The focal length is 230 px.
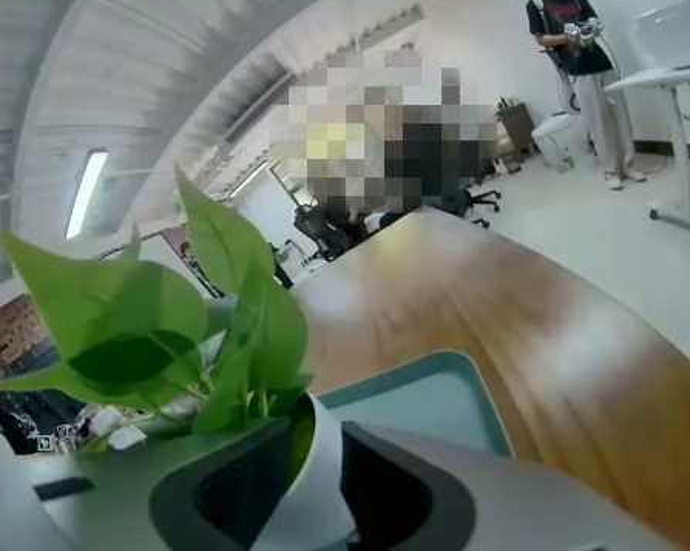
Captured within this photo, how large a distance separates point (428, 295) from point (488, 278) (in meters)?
0.082

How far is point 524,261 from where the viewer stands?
24.8 cm

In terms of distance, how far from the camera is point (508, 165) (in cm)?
278.4

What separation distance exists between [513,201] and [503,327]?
2707 millimetres

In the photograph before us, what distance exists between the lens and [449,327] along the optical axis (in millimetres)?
240

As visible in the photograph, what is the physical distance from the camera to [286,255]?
5410mm

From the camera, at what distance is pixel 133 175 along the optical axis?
231.0 centimetres

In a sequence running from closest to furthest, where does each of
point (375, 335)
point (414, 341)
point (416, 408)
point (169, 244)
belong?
point (416, 408)
point (414, 341)
point (375, 335)
point (169, 244)

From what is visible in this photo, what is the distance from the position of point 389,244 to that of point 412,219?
13.4 centimetres

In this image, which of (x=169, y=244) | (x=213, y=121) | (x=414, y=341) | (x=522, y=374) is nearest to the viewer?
(x=522, y=374)

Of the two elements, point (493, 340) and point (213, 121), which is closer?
point (493, 340)

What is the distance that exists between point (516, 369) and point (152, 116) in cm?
334.7

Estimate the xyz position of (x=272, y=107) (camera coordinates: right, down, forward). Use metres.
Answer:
(-0.996, -2.493, 2.979)

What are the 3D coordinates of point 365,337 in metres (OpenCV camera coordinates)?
(0.029, 0.086, 0.319)

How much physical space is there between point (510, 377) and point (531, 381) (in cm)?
1.8

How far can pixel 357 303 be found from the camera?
423mm

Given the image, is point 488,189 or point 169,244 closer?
point 169,244

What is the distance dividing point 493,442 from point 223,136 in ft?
14.052

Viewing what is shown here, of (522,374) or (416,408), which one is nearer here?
(522,374)

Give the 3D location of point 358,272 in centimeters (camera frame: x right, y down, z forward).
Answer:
(3.4, -0.8, 56.6)

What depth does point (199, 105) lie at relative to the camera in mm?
2067

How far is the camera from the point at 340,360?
30.5cm

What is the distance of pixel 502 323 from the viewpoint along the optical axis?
202 millimetres
